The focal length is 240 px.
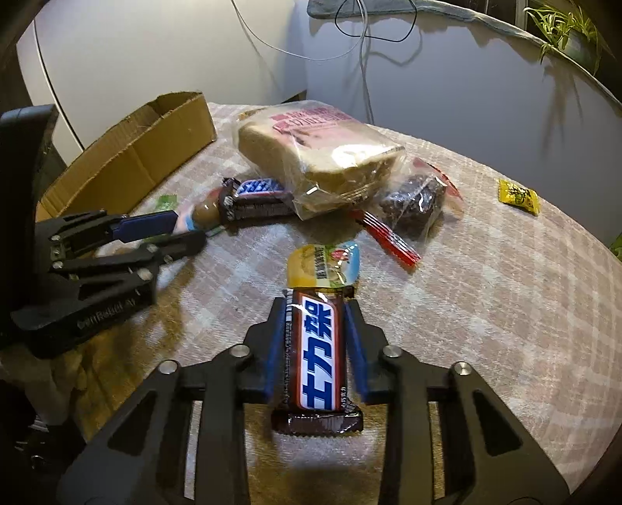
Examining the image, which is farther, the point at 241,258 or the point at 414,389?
the point at 241,258

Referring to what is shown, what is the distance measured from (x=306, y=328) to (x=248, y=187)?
106 mm

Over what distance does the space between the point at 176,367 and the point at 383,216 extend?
0.455ft

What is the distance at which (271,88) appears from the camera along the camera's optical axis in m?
0.535

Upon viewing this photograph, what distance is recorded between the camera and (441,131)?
50.5 cm

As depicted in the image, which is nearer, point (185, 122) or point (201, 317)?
point (201, 317)

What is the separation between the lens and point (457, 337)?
0.358ft

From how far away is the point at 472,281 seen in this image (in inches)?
4.96

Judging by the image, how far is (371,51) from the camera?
44.2 centimetres

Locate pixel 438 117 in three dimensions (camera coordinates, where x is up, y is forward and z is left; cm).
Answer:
(32.5, 48.2, -31.8)

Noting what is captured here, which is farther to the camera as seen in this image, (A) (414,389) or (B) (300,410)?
(B) (300,410)

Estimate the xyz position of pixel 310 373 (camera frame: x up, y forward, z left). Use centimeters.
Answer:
(-5.5, 9.2, 0.1)

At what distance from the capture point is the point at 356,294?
13.2 cm

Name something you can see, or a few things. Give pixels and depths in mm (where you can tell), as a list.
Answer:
- red stick [389, 237]: 142 mm
- yellow jelly cup [323, 264]: 123 mm
- dark bagged cake [416, 202]: 137 mm
- yellow candy [519, 196]

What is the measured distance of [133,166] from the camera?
0.176 m

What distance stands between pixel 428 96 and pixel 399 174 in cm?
49.5

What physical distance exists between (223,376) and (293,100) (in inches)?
29.94

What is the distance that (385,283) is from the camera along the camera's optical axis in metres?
0.133
